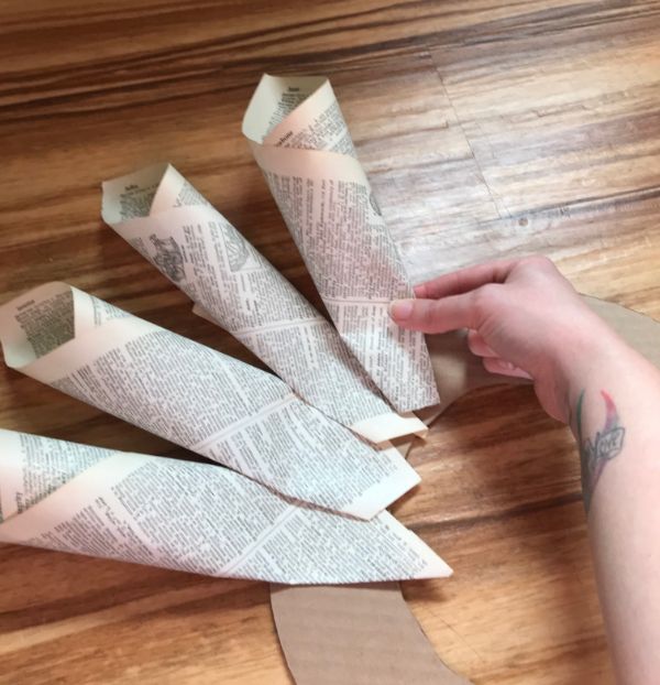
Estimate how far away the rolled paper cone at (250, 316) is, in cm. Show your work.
Opposite edges: (120, 178), (392, 440)
Physical size ≈ 34.5 cm
Size in the image = √((392 - 120)² + (440 - 178)²) = 378 px
Focal length ≈ 740 px
Distance = focal length × physical size / size in the image = 740 × 34.5 / 378 = 67.5 cm
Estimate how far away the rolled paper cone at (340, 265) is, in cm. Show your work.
Opposite edges: (270, 74), (408, 413)
Physical size ≈ 33.5 cm
Size in the image = √((408 - 270)² + (413 - 74)²) = 366 px
Distance = focal length × physical size / size in the image = 740 × 33.5 / 366 = 67.7 cm
